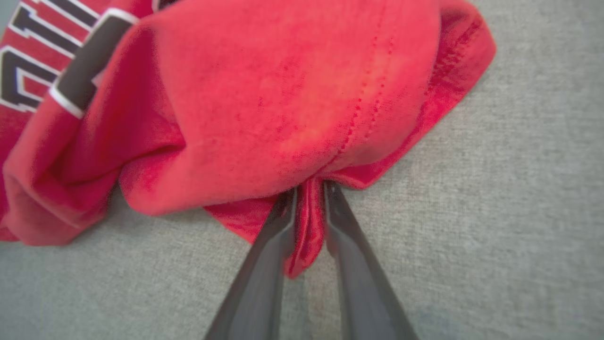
Pixel <221, 250> — depth? I'd estimate 10.1 centimeters.
How far is pixel <221, 250> located from pixel <45, 143>? Roughly 7.5 centimeters.
Would pixel <45, 143> be farther from the viewpoint than pixel <515, 23>? no
